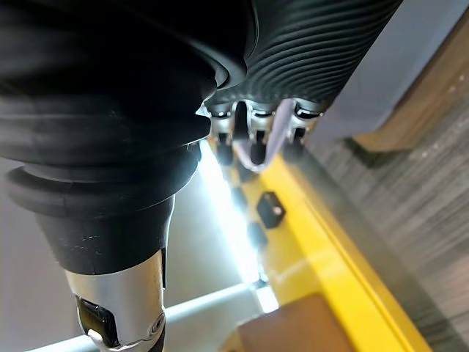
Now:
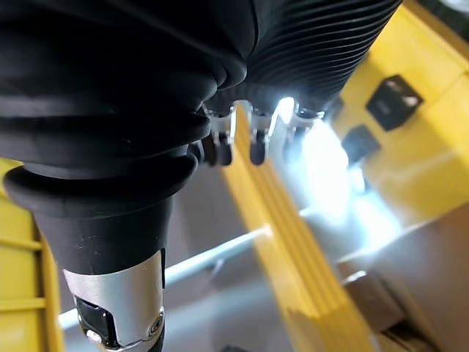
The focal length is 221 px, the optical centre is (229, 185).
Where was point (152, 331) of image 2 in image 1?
on the gripper
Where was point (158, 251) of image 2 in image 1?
on the gripper
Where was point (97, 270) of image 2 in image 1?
on the gripper
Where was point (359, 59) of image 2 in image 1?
on the gripper
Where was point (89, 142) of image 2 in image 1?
on the gripper
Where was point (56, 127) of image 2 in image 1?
on the gripper
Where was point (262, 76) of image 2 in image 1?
on the gripper
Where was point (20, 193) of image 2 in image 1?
on the gripper
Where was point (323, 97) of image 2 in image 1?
on the gripper
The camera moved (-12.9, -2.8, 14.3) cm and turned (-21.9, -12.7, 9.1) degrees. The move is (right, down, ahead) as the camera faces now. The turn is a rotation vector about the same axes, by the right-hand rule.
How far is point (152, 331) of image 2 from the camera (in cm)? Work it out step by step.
Same point in image 1: it moves with the camera, so can't triangulate
Estimated depth ~ 9.7 cm
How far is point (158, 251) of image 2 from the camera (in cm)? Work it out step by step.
Same point in image 1: it moves with the camera, so can't triangulate
Estimated depth ~ 8.2 cm
